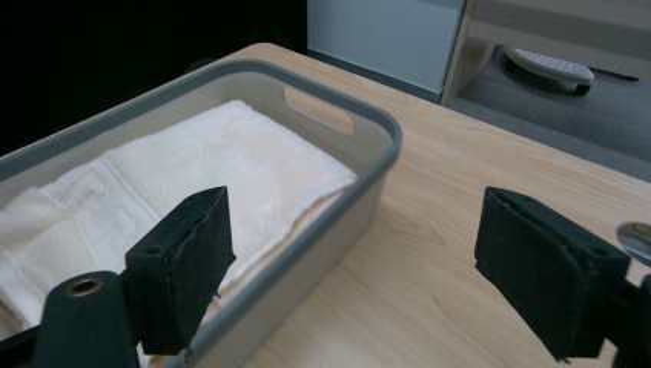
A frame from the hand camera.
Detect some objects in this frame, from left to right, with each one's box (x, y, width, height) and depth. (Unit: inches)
1. white folded towel: [0, 101, 356, 227]; 8.7 in
2. white power strip: [505, 48, 89, 47]; 58.5 in

